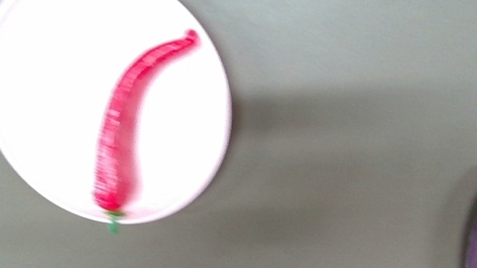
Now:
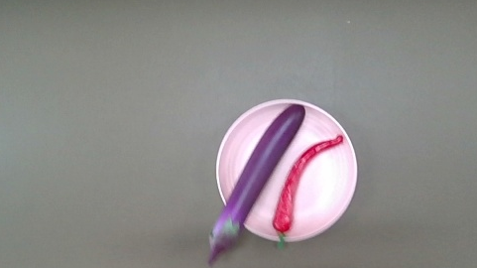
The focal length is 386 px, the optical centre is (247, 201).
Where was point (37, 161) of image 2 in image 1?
out of view
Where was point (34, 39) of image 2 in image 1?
out of view
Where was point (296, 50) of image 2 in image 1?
out of view
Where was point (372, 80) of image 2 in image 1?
out of view
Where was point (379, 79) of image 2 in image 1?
out of view
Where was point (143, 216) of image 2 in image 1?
out of view
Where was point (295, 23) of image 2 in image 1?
out of view
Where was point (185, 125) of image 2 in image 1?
out of view
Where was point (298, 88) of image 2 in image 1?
out of view
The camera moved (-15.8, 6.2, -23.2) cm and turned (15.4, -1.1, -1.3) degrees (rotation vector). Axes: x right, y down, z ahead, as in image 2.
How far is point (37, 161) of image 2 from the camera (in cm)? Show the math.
In image 1: out of view, so can't triangulate
Depth by eye ~ 58.8 cm
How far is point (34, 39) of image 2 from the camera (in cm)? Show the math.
In image 1: out of view, so can't triangulate
Depth by eye ~ 56.9 cm
